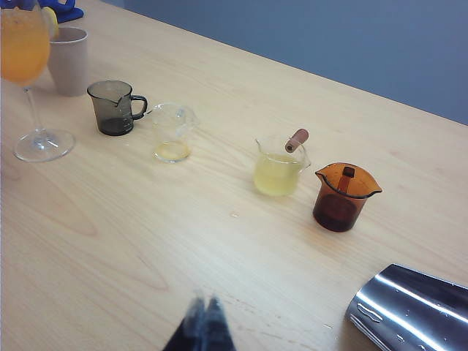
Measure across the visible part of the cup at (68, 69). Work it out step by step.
Physical span ≈ 10.9 cm
Edges: (68, 27), (68, 96)
Apparent span = 96 - 27 = 69 px
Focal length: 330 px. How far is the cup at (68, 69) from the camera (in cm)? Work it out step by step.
Depth = focal length * physical span / apparent span = 330 * 10.9 / 69 = 52.1 cm
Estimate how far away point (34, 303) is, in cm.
29.0
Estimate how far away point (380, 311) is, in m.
0.314
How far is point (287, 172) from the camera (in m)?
0.404
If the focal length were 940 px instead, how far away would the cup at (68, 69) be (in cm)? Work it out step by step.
Depth = focal length * physical span / apparent span = 940 * 10.9 / 69 = 148.5 cm
